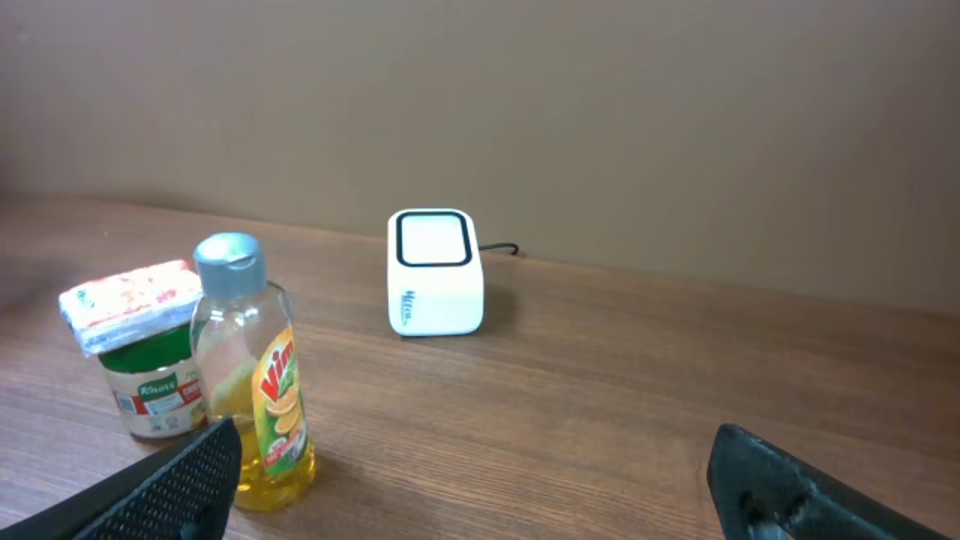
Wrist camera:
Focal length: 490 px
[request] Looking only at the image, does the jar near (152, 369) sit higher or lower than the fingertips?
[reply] higher
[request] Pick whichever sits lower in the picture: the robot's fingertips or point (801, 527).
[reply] point (801, 527)
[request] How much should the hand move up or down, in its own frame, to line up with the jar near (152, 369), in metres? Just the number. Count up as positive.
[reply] -0.114
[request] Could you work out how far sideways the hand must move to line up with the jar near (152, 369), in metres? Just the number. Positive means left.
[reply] 0.206
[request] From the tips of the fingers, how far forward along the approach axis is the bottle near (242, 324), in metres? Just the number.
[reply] 0.137
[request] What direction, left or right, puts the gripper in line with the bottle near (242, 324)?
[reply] left
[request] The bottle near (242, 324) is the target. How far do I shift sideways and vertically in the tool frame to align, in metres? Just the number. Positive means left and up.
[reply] (0.118, -0.055)
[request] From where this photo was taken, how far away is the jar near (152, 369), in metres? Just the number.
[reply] 0.305
